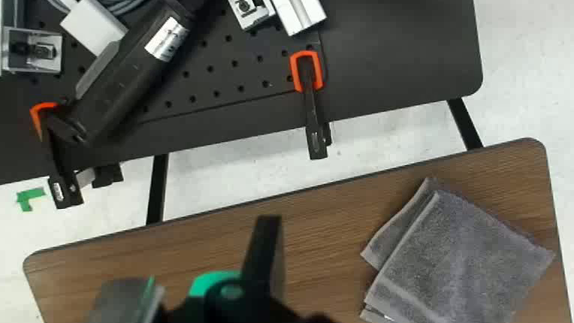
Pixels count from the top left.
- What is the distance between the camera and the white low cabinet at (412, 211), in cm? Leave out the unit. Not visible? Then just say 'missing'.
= missing
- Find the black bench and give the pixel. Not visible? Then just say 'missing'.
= (387, 14)
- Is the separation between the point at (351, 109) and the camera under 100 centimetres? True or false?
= True
